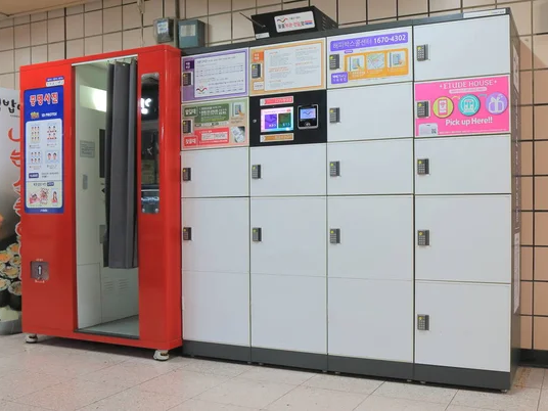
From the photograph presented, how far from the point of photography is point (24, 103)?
15.2ft

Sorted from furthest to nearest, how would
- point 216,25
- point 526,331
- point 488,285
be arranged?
point 216,25 > point 526,331 > point 488,285

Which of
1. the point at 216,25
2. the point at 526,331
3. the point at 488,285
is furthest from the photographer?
the point at 216,25

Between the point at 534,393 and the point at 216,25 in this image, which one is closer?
the point at 534,393

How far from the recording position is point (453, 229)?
3398 millimetres

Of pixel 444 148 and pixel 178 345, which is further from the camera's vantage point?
pixel 178 345

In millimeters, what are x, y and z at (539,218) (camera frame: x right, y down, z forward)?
(1751, 84, 3866)

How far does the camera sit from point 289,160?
3829 mm

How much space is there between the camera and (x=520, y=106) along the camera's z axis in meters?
3.90

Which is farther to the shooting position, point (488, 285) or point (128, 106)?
point (128, 106)

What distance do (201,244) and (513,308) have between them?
6.70ft

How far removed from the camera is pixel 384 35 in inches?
141

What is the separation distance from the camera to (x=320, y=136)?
3.73 meters

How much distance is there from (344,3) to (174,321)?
8.72 feet

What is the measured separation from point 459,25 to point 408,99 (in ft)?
1.65

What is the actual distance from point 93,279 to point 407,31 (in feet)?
9.71

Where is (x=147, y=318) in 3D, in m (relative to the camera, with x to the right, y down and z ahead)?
(-0.88, 0.79, 4.09)

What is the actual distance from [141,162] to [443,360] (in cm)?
238

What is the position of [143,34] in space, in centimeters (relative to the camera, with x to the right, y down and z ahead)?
(-117, -153, 522)

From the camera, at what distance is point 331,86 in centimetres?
371

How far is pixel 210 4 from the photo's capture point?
492cm

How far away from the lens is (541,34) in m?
3.86

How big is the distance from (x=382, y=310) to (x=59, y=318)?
248 cm
